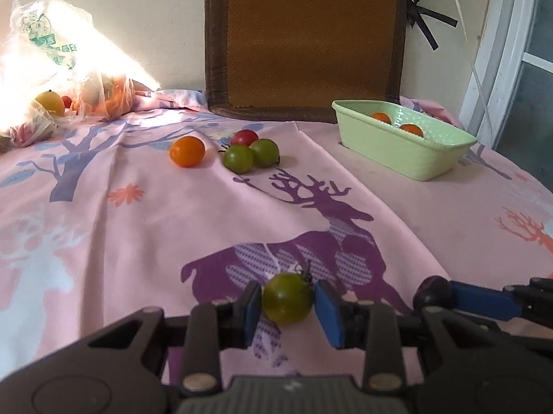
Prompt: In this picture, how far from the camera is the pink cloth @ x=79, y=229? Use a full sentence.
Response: In camera coordinates, the pink cloth @ x=79, y=229 has a depth of 18.7 centimetres.

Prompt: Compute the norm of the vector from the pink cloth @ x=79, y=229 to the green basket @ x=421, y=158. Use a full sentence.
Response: The distance separating the pink cloth @ x=79, y=229 and the green basket @ x=421, y=158 is roughly 33.1 centimetres.

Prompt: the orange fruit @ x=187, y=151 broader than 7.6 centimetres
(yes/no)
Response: No

